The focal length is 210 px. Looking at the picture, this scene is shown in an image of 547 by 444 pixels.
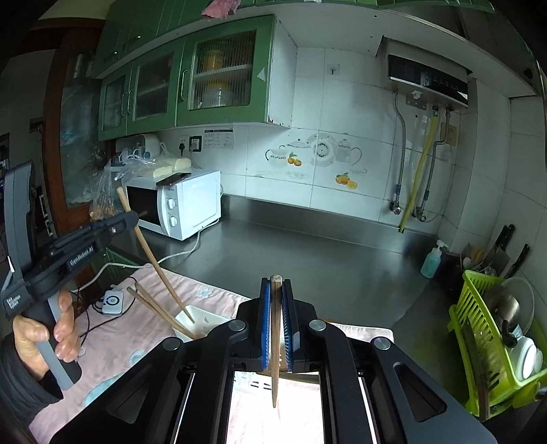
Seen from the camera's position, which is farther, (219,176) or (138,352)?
(219,176)

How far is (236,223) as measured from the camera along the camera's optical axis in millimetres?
1035

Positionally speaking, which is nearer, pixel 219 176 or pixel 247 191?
pixel 219 176

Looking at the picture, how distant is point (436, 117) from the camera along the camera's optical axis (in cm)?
54.8

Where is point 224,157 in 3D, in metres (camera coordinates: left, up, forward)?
(0.245, 0.380, 1.004)

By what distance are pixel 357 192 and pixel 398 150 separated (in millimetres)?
274

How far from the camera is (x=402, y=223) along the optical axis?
0.829m

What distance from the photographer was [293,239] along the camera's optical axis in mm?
927

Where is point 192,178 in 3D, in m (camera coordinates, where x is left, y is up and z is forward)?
(0.320, 0.215, 0.777)

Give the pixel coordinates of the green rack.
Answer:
[496, 342]

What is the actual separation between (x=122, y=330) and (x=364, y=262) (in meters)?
0.863

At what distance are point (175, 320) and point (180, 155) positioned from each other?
3.454ft

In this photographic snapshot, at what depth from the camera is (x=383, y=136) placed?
733 mm

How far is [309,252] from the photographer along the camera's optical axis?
840 millimetres

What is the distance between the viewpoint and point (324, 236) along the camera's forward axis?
97.7 centimetres

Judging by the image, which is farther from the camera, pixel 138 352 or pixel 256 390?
pixel 138 352

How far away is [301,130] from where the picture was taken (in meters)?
0.842

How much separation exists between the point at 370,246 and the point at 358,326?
0.534m
